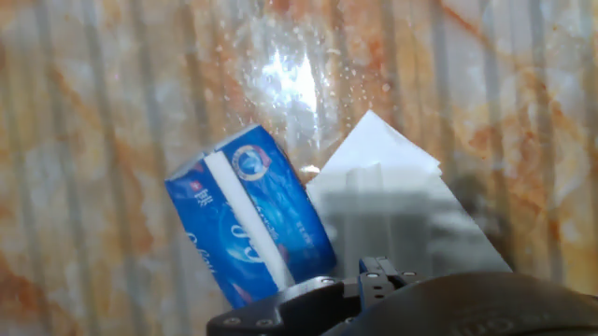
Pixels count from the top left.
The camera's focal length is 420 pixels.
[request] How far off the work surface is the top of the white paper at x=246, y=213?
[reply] 6 centimeters
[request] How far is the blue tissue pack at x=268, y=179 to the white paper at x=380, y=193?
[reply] 11 centimeters
